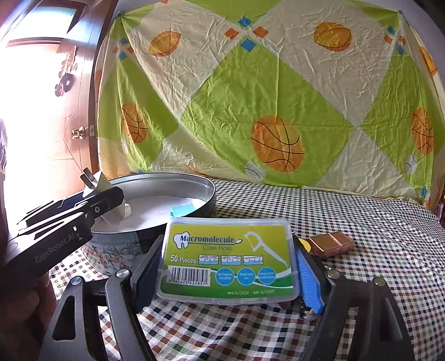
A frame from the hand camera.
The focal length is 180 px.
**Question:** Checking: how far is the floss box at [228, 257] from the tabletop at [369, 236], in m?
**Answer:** approx 0.321m

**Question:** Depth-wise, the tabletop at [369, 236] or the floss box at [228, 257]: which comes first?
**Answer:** The floss box is closer to the camera.

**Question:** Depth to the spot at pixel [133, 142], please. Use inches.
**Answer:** It's roughly 23.7in from the lens.

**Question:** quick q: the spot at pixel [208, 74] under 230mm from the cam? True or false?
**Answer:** False

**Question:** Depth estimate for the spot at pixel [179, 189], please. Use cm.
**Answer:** Estimated at 40.5cm.

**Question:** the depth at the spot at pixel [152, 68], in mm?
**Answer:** About 513mm.

